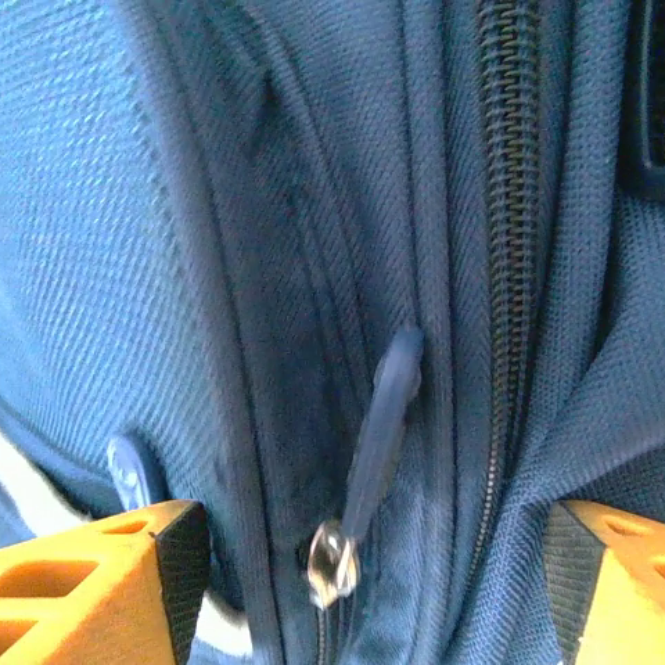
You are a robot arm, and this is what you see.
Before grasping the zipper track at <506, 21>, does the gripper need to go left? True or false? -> False
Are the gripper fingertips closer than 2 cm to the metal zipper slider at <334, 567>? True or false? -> True
